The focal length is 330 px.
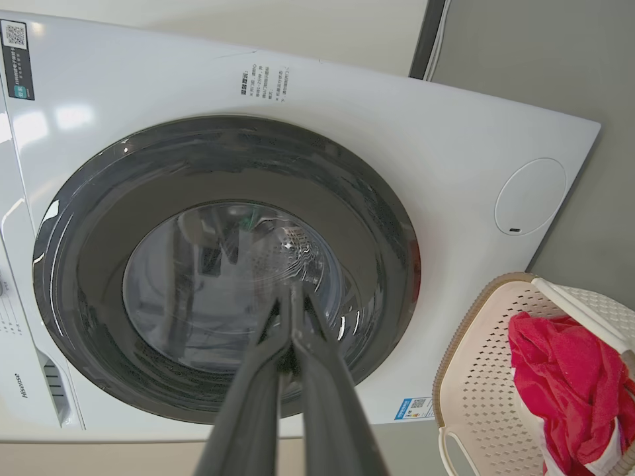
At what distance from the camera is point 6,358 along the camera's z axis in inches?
17.18

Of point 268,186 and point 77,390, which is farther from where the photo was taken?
point 77,390

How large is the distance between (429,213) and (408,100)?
14.7 cm

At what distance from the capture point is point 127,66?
287 mm

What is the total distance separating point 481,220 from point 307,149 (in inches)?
10.77

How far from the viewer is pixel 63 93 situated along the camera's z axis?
28.8cm

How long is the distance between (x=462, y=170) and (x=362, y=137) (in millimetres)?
137

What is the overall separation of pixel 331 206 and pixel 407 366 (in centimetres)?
38.1

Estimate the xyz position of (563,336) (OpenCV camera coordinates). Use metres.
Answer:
(0.266, 0.108, 0.371)

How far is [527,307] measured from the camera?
43.9cm

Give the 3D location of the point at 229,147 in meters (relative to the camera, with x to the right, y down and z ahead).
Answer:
(-0.083, -0.086, 0.303)

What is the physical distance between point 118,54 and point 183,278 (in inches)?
10.70

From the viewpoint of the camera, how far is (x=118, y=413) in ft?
1.638

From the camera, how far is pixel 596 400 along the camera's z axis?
0.343 meters

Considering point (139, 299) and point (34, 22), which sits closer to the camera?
point (34, 22)

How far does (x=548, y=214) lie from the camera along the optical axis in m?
0.471

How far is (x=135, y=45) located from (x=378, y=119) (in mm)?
249

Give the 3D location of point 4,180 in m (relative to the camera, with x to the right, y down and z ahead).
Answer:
(-0.340, -0.063, 0.316)

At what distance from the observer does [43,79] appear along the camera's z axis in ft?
0.918

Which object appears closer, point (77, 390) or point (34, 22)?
point (34, 22)

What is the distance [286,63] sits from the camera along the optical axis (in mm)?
313
